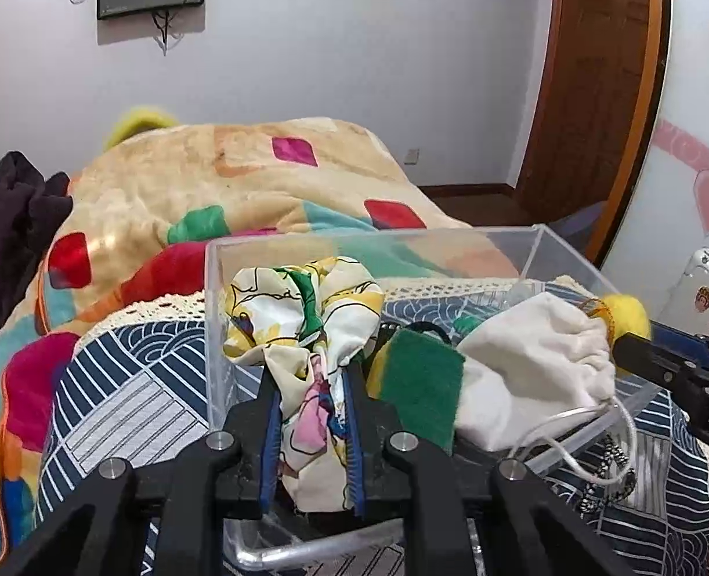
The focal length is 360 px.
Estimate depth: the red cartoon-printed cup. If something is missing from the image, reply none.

none

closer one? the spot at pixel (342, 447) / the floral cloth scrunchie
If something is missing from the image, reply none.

The spot at pixel (342, 447).

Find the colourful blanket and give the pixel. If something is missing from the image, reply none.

(229, 187)

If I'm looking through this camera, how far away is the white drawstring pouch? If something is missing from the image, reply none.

15.1 cm.

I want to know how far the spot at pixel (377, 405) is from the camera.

9.5 cm.

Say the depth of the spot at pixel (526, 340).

16.3 cm.

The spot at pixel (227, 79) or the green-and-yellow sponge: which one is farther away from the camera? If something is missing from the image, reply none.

The spot at pixel (227, 79).

